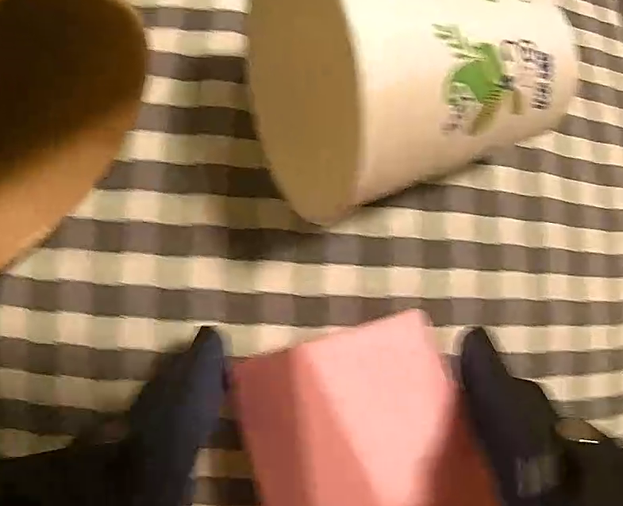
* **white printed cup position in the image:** 414,74
